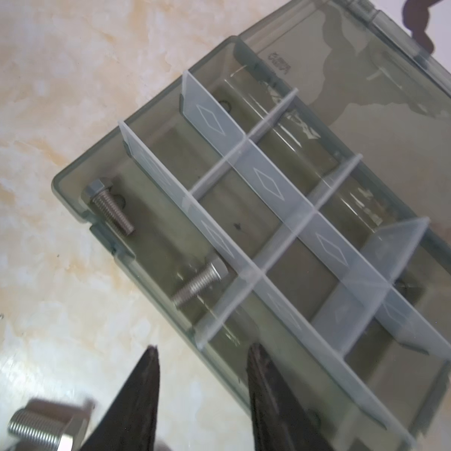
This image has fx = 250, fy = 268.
> Sliding the silver screw @ 43,427 straight sideways out of the frame, which way is the longer trip, right or left?
right
> Suppose the silver screw @ 43,427 and a cup placed at the exact middle of the image trade positions. Which way does the cup travel, left or right?
left
